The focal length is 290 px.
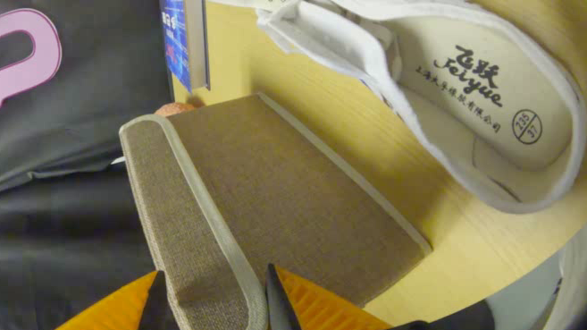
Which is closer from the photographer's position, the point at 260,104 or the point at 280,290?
the point at 280,290

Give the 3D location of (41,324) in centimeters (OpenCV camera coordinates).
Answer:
(-59.0, 48.5, 42.2)

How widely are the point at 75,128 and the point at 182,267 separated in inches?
34.68

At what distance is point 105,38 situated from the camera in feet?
2.04

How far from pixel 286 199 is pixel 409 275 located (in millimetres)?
149

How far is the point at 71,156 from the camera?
0.78 meters

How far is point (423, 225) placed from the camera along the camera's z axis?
0.22 m

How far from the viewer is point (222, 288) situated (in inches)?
5.62

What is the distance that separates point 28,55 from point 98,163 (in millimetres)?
499

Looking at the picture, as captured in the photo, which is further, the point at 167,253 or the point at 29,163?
the point at 29,163

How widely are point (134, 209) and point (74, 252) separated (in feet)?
0.78

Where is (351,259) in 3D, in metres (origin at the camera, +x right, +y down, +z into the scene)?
(0.041, 0.070, 0.184)

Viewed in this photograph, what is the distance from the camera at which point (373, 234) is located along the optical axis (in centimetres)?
20.5

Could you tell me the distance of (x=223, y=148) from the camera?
242 mm

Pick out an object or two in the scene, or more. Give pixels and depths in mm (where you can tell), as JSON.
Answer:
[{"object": "white shoe", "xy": [423, 69]}, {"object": "box", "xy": [262, 204], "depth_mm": 204}, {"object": "blue book", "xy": [181, 29], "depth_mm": 418}]

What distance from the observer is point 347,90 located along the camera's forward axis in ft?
0.81

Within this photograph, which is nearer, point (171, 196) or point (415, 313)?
point (171, 196)

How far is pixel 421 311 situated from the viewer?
0.23 m
